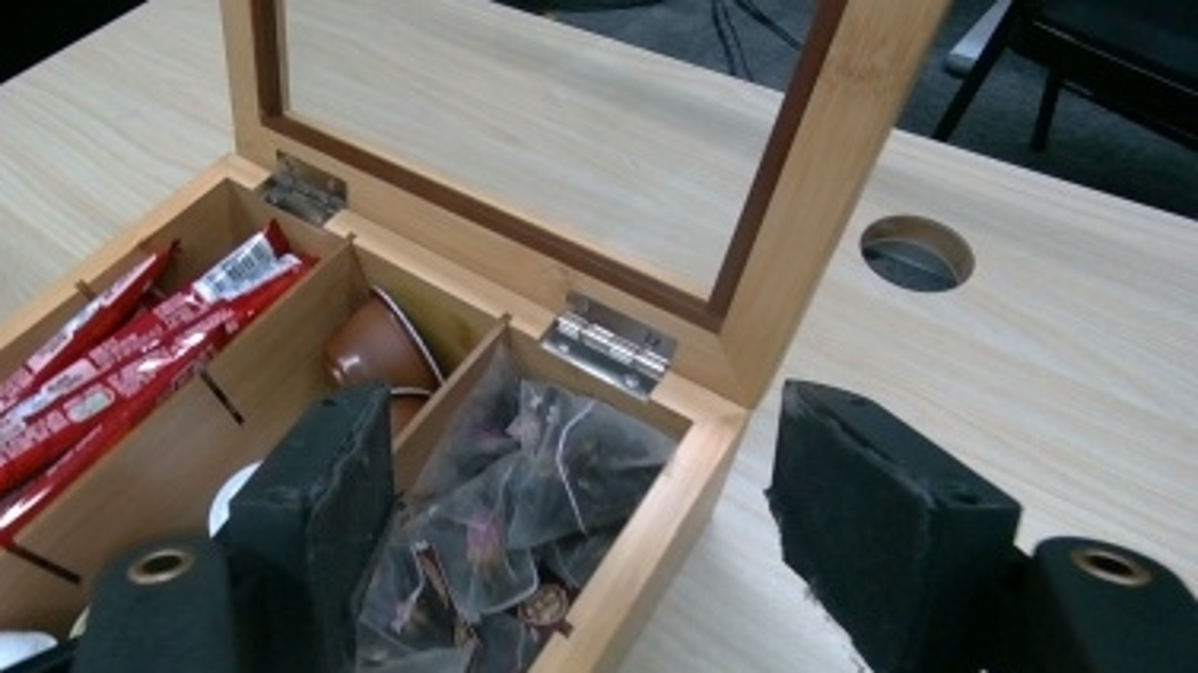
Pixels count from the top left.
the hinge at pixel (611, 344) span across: 1.9 cm.
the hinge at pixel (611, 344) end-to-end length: 3.7 cm.
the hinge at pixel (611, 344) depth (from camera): 21.3 cm.
